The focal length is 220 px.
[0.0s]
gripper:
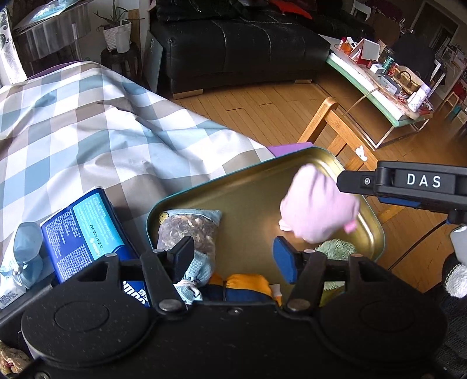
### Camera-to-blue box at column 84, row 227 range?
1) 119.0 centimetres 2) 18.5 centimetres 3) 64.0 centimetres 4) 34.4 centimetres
2)

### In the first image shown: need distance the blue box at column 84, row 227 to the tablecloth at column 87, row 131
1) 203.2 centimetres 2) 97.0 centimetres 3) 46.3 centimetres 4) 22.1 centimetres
4)

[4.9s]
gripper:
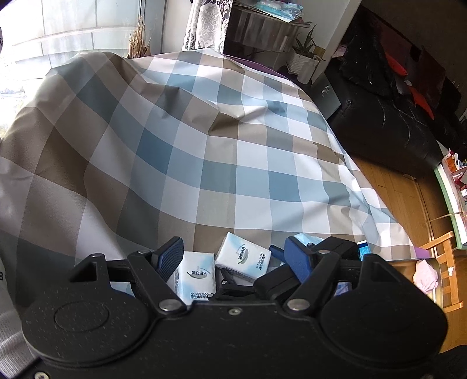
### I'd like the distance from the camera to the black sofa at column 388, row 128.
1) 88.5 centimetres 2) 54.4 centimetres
1)

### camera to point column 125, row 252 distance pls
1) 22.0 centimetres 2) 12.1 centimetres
1)

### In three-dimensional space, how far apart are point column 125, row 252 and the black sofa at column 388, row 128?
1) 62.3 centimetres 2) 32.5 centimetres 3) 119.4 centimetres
3)

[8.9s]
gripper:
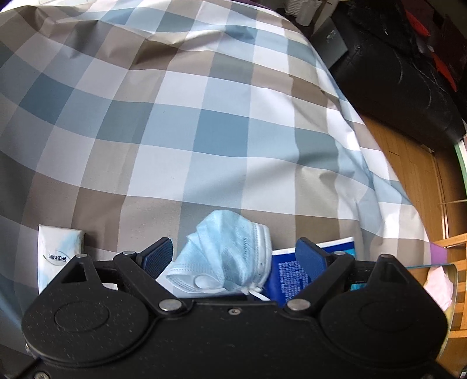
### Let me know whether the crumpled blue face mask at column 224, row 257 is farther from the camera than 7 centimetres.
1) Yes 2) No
1)

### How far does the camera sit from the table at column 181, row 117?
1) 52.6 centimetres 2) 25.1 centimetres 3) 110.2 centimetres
2)

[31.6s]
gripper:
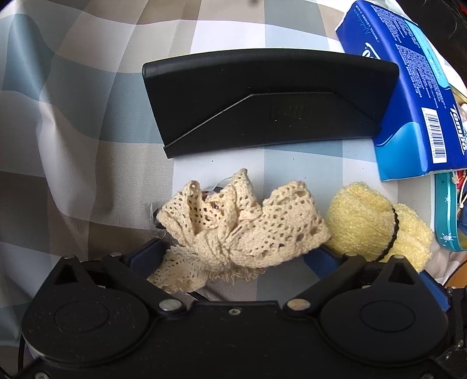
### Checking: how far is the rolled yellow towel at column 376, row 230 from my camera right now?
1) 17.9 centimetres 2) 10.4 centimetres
2)

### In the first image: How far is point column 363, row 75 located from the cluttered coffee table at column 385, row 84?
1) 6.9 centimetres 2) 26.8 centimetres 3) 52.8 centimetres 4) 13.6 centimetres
4)

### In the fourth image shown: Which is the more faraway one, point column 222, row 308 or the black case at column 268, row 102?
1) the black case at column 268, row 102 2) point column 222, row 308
1)

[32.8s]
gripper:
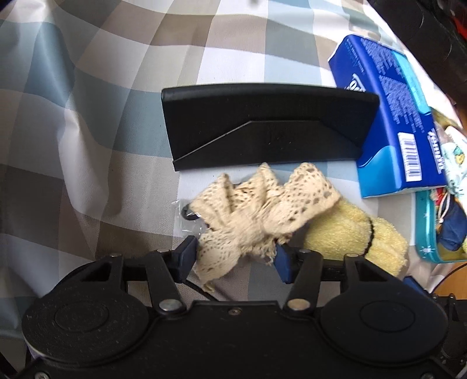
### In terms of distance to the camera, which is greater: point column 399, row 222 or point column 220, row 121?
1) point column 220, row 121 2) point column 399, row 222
2)

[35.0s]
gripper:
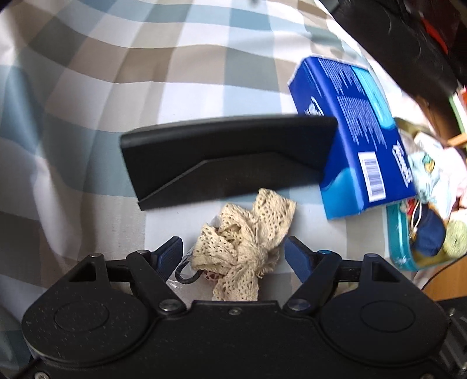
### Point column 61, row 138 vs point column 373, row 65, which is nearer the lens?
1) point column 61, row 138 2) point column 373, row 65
1)

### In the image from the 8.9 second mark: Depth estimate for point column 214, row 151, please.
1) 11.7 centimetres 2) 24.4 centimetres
2)

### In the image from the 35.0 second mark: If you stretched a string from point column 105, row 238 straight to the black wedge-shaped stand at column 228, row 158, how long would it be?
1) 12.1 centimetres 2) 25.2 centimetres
1)

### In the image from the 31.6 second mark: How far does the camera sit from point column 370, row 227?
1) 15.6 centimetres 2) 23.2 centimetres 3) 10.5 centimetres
3)

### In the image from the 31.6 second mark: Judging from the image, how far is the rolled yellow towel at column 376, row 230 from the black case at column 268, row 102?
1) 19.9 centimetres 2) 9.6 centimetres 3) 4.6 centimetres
2)

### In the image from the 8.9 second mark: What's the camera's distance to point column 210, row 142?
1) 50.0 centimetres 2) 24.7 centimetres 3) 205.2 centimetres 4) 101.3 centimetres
2)

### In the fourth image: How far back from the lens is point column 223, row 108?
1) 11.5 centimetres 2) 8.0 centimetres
1)

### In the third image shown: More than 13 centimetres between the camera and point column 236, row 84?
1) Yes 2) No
1)

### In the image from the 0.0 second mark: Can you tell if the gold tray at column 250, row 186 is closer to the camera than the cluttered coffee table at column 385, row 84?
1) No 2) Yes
2)

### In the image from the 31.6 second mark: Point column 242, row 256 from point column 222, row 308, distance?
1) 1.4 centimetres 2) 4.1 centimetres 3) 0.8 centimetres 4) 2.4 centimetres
2)

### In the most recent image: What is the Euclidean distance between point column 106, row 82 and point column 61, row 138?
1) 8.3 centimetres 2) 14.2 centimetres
1)

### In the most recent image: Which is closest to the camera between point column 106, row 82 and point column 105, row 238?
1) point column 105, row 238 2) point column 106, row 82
1)

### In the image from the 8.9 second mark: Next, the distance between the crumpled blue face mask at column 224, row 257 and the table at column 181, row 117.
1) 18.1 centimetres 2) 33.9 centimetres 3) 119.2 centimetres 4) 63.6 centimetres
1)

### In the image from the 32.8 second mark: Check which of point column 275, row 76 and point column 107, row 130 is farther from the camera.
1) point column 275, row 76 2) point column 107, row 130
1)

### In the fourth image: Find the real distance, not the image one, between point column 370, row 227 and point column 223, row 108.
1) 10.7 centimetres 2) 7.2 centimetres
1)

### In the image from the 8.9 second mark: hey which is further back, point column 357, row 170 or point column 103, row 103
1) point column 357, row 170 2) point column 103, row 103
1)

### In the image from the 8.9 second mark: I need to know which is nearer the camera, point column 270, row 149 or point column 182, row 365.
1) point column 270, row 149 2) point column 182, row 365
2)

